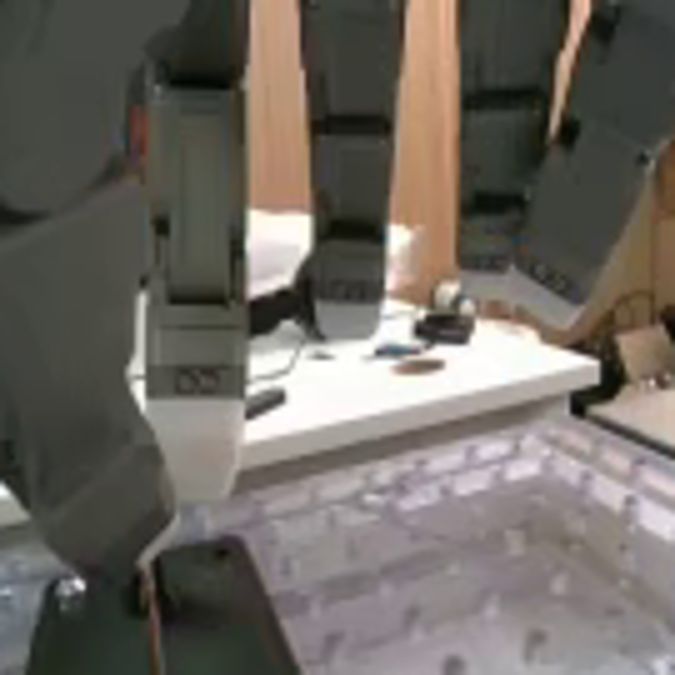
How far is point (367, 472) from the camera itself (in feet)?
1.009

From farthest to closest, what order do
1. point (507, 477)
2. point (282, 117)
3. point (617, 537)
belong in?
point (282, 117)
point (507, 477)
point (617, 537)

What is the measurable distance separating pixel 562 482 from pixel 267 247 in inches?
30.21

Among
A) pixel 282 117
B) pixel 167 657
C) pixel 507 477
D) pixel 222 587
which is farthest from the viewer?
pixel 282 117

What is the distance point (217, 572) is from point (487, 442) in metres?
0.156

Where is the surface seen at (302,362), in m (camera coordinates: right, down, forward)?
(-0.043, 0.023, 0.827)

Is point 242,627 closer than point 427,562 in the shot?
Yes

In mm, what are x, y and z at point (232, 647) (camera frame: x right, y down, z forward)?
(-28, 63, 180)

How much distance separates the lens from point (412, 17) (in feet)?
8.651

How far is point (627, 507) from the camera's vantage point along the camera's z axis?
9.99 inches

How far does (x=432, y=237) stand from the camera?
107.93 inches

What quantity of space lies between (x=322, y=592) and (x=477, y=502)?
0.080 metres

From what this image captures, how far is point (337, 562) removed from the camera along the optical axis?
238 mm

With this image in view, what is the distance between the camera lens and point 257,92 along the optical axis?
2464mm

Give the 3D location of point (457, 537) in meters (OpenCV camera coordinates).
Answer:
(0.043, 0.054, 0.247)

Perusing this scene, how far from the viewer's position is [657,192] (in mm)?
3256

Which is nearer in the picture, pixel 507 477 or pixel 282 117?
pixel 507 477

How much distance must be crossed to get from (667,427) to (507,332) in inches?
20.94

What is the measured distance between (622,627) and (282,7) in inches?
97.67

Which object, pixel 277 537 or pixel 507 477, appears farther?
pixel 507 477

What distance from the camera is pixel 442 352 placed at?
31.61 inches

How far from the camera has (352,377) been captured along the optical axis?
2.428 feet

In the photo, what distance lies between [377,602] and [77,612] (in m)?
0.092
